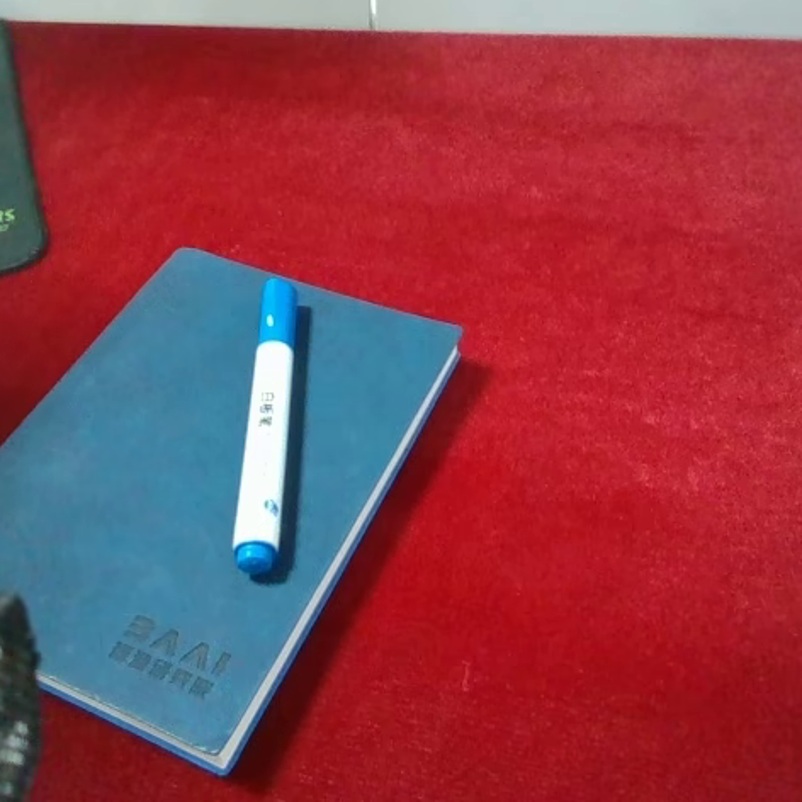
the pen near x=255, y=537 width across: 16 mm
